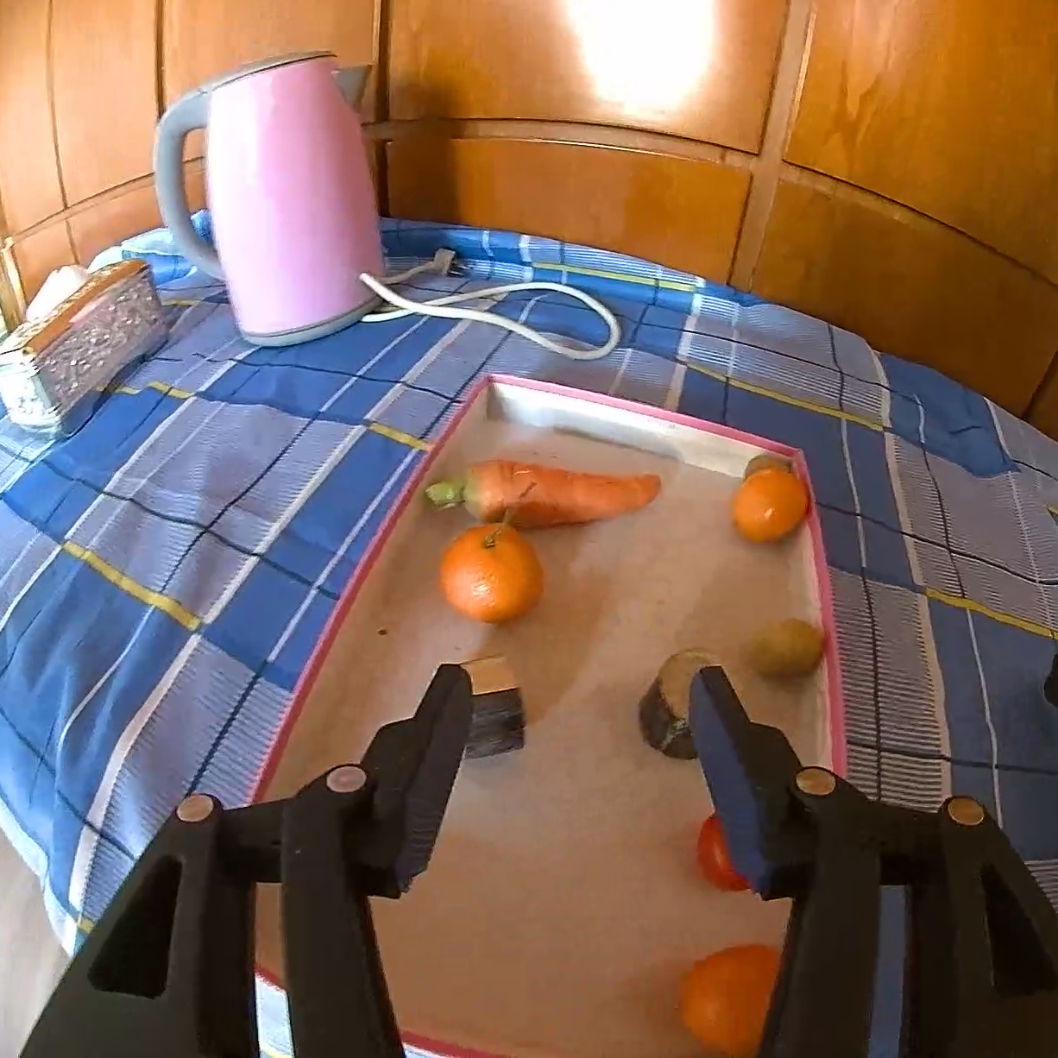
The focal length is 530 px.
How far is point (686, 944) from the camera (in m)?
0.135
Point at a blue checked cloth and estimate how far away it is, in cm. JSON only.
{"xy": [173, 592], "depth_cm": 20.1}
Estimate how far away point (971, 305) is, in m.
0.386
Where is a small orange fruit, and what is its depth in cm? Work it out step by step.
Position in the image: (488, 569)
Edge pixels: (440, 573), (542, 573)
Apparent size = 542 - 440 = 102 px
Actual size ~ 3.9 cm
Depth = focal length * actual size / apparent size = 530 * 3.9 / 102 = 20.3 cm
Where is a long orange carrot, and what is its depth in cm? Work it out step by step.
Position in the image: (537, 494)
Edge pixels: (428, 485), (643, 506)
Apparent size = sqrt((643 - 428)**2 + (506 - 485)**2) = 216 px
Actual size ~ 10.4 cm
Depth = focal length * actual size / apparent size = 530 * 10.4 / 216 = 25.5 cm
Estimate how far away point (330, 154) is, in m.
0.281
